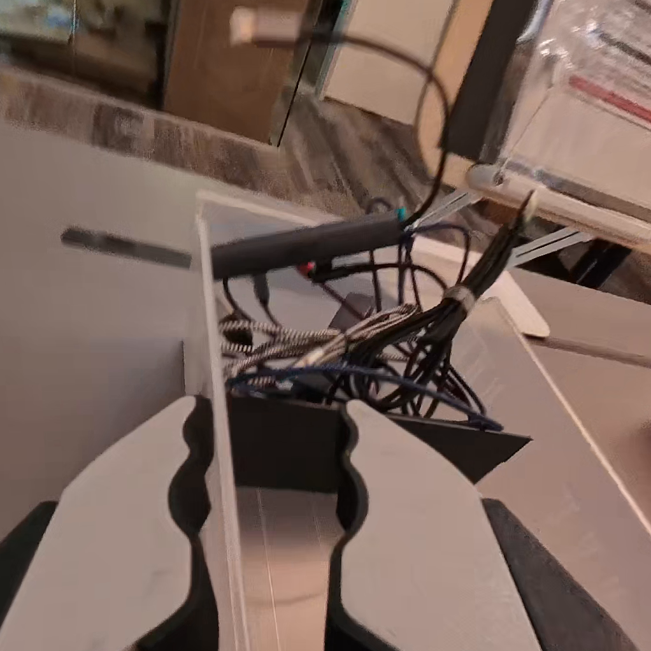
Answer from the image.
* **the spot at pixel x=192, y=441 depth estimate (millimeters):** 106
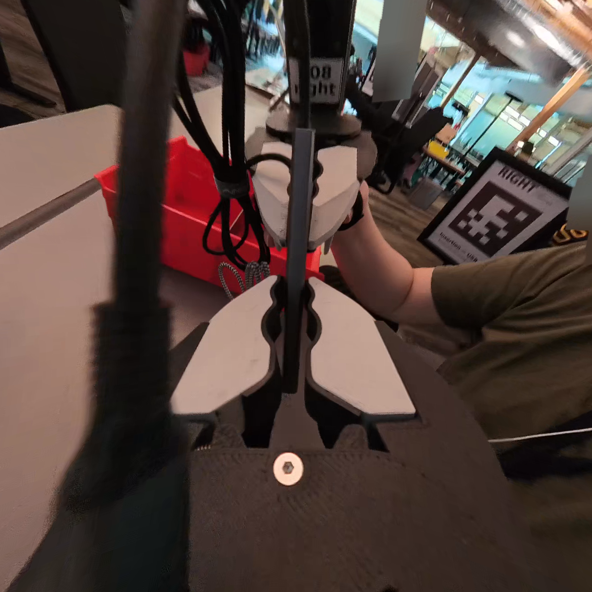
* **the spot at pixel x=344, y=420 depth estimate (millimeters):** 67
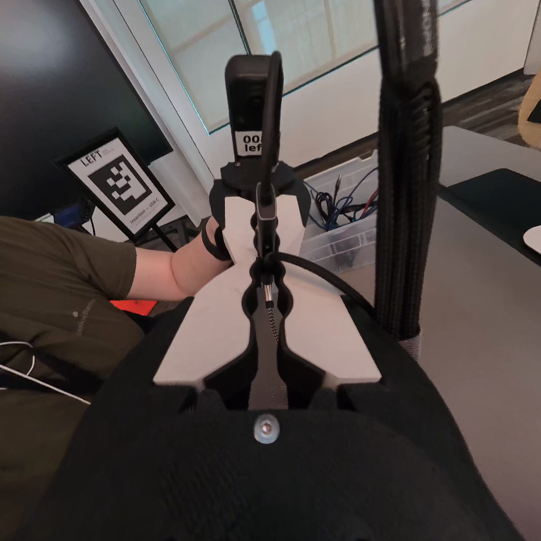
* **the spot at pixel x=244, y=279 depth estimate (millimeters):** 106
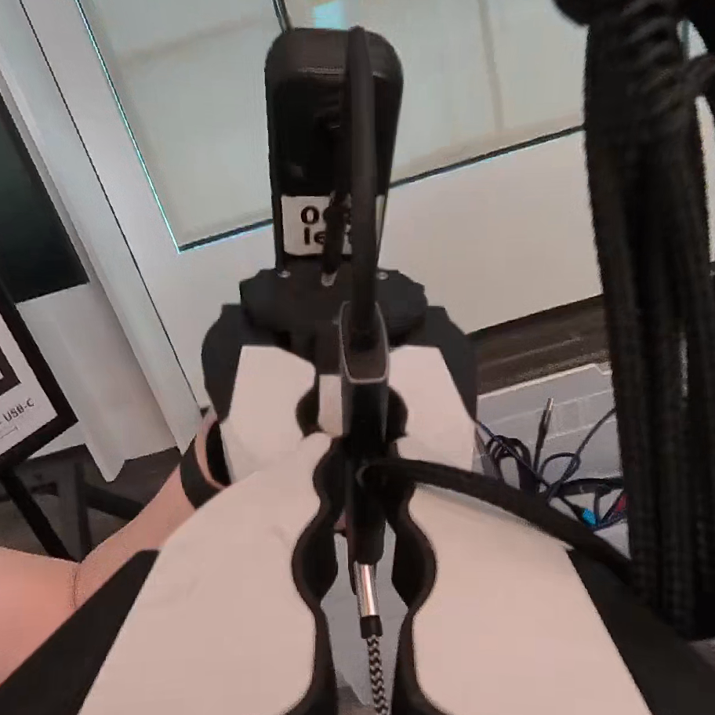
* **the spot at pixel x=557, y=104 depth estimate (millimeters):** 2894
